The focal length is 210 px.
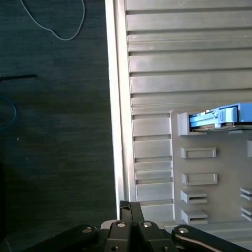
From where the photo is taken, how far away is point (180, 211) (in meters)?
0.377

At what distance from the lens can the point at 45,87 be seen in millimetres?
1216

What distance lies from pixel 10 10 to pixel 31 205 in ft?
3.851

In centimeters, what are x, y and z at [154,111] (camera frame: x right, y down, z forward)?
(5.2, -2.8, 39.0)

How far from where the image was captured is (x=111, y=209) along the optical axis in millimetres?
1206

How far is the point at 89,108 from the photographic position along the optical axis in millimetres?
1226

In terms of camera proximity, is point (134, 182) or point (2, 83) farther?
point (2, 83)

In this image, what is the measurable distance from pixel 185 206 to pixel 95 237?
318mm

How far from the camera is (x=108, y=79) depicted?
124.5cm

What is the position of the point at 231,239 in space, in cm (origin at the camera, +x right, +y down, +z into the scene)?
(19.7, 21.2, 38.7)

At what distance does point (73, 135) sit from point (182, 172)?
930 millimetres

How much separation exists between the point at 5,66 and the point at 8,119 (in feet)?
1.035

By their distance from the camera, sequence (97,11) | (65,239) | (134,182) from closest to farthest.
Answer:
(65,239), (134,182), (97,11)

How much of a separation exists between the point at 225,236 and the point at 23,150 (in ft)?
3.700

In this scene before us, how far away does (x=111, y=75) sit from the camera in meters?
0.387

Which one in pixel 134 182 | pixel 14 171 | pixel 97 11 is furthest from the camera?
pixel 97 11

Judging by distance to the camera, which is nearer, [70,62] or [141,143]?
[141,143]

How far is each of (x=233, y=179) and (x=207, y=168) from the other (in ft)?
0.180

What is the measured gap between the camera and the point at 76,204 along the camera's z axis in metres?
1.195

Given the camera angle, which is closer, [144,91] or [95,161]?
[144,91]

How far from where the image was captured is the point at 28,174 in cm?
118.3

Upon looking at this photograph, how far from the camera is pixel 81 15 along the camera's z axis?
124.9cm

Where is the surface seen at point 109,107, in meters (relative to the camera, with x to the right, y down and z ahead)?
(-0.096, -0.111, 1.237)
